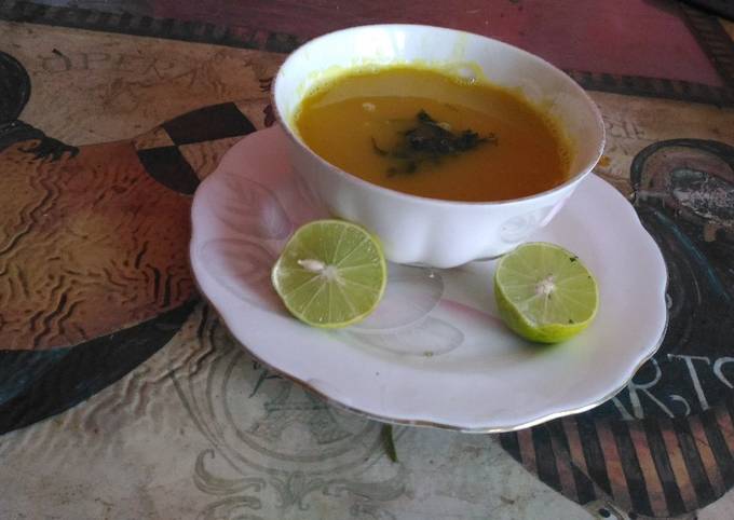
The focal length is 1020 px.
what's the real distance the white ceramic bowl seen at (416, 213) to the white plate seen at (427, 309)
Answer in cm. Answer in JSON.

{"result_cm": 4.8}

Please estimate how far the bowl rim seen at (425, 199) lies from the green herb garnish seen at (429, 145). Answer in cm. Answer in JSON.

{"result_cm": 8.2}

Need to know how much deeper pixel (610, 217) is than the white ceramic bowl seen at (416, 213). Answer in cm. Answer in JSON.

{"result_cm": 6.9}

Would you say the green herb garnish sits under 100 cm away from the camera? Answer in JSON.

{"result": true}

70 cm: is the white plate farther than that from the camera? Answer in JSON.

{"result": false}

